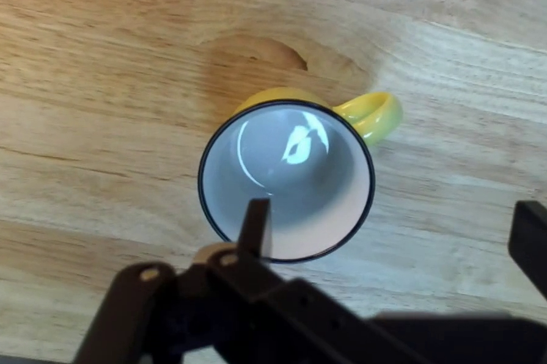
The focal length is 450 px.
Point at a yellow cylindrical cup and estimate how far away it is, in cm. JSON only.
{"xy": [286, 166], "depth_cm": 31.8}
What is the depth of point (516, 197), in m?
0.351
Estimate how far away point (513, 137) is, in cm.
33.6
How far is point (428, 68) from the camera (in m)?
0.316
